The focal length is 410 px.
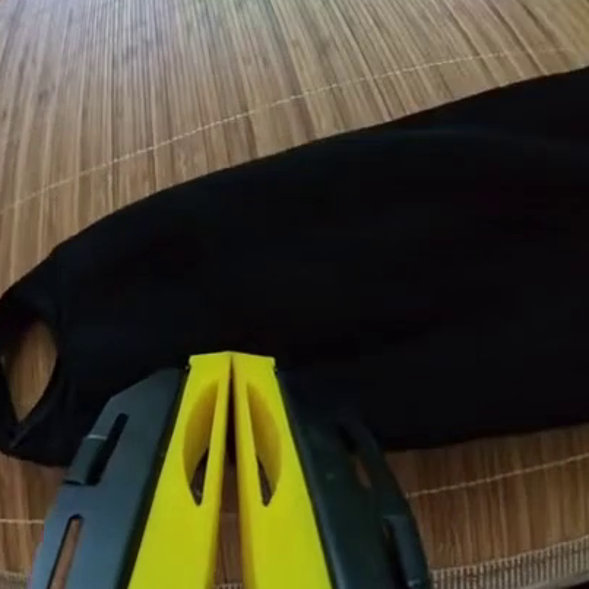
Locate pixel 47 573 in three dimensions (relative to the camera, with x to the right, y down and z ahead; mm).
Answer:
(-42, 48, 52)

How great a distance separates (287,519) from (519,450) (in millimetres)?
112

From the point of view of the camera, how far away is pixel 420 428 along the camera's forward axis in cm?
14.0

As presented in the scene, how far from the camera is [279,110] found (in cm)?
19.8

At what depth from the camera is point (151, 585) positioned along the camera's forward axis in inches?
2.12

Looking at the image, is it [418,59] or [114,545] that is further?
[418,59]

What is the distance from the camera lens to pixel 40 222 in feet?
0.687

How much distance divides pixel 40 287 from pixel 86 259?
0.108ft

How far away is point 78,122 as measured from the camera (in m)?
0.227

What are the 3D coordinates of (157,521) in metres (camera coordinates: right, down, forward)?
(-0.025, 0.041, 0.065)

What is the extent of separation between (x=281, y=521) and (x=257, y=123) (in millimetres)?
181

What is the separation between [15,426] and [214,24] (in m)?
0.258

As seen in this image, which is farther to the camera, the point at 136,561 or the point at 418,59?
the point at 418,59

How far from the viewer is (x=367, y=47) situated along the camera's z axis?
201 millimetres

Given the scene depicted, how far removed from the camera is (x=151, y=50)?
23.3 centimetres

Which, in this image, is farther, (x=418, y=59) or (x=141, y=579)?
(x=418, y=59)

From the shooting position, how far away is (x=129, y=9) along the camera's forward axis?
0.831 ft

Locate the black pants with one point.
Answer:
(468, 238)
